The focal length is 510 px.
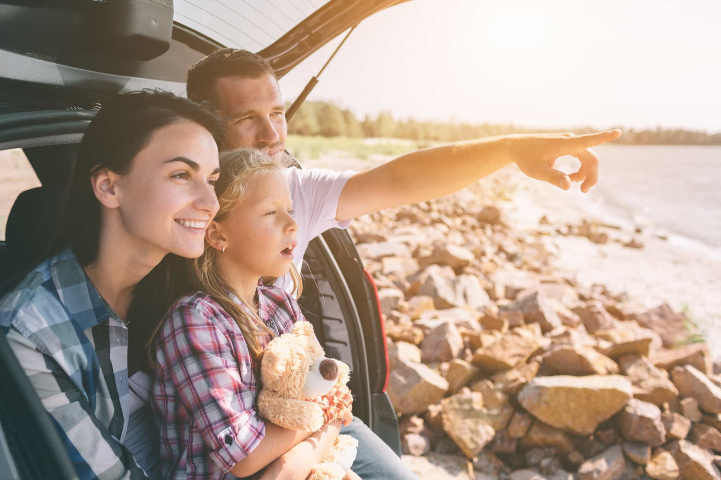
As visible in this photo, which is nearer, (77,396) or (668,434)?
(77,396)

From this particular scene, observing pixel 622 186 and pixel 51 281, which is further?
pixel 622 186

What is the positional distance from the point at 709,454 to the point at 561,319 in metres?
1.75

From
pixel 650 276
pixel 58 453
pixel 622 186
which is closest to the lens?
pixel 58 453

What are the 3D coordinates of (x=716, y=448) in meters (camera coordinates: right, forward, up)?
(2.09, 3.01, -1.23)

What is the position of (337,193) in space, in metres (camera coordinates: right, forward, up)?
(-0.09, 2.04, 0.19)

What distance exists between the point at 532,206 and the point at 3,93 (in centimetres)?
1479

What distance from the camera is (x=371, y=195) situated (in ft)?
6.69

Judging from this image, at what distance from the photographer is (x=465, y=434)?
10.1ft

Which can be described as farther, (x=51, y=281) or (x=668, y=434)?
(x=668, y=434)

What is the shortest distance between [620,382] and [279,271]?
2493 mm

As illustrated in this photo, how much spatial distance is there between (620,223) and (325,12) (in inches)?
518

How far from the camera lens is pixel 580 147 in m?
1.60

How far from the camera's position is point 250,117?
79.7 inches

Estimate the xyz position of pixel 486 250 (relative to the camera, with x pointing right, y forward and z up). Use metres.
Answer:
(1.82, 7.36, -0.15)

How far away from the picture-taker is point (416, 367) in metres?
3.46

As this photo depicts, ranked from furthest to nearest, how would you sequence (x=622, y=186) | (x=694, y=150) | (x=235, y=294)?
(x=694, y=150)
(x=622, y=186)
(x=235, y=294)

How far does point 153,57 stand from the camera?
1.75 meters

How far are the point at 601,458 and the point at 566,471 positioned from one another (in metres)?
0.21

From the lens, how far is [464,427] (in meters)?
3.11

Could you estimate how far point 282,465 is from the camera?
4.53 ft

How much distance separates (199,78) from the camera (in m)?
1.99

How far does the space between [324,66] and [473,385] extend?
7.62ft
